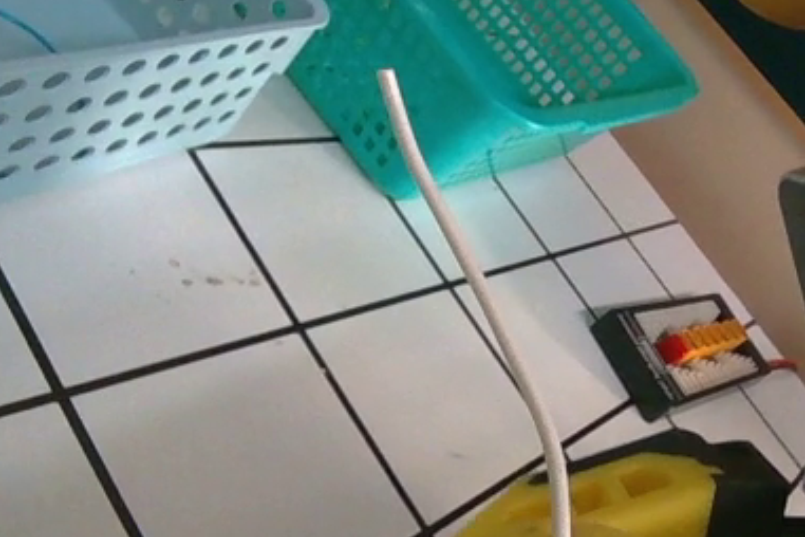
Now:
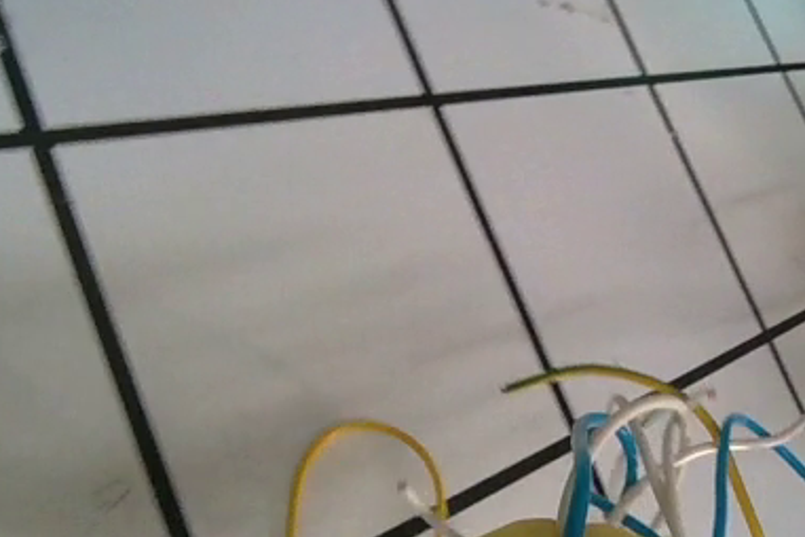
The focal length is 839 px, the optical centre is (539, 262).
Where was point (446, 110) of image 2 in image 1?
[75, 401]
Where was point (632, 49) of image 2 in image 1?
[283, 303]
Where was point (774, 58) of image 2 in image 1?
[441, 278]
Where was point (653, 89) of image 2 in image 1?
[305, 334]
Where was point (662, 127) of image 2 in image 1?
[314, 366]
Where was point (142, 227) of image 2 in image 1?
out of view
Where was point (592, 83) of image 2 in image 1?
[237, 343]
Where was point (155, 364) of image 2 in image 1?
out of view
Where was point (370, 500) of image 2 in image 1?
out of view
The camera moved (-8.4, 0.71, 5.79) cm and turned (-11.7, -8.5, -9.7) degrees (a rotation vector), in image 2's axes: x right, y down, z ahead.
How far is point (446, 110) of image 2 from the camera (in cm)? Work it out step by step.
Same point in image 1: (75, 401)
Lens distortion: small
Corrected for the turn = (75, 401) rotated by (11.7, 8.5, 9.7) degrees = (226, 161)
Parallax in x = 226 - 446 = -220 px
Pixels from centre = 226 - 539 = -313 px
Depth = (focal length × move right - pixels from centre × move ahead) / parallax = (839 × (-8.4) - (-313) × 5.79) / (-220) = (-7047.6 - (-1812.27)) / (-220) = -5235.33 / (-220) = 23.8 cm
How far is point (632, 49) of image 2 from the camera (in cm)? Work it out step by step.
Same point in image 1: (283, 303)
Lens distortion: small
Corrected for the turn = (283, 303) rotated by (11.7, 8.5, 9.7) degrees = (422, 100)
Parallax in x = 422 - 632 = -210 px
Pixels from centre = 422 - 539 = -117 px
Depth = (focal length × move right - pixels from centre × move ahead) / parallax = (839 × (-8.4) - (-117) × 5.79) / (-210) = (-7047.6 - (-677.43)) / (-210) = -6370.17 / (-210) = 30.3 cm
